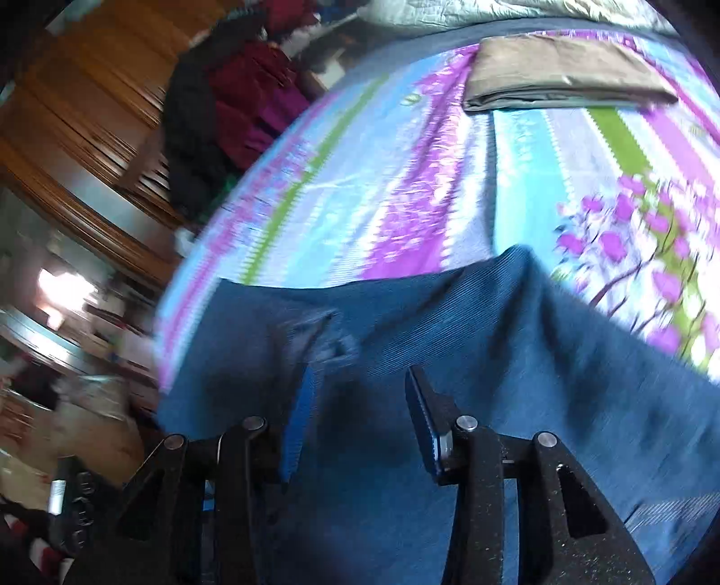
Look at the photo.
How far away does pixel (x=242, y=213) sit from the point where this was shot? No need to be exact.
42 centimetres.

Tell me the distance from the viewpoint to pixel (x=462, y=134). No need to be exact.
22 centimetres.

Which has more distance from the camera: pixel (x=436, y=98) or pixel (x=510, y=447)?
Pixel (x=436, y=98).

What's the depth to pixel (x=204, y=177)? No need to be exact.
93 centimetres.

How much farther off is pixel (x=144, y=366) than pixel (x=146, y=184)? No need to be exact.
117 centimetres.

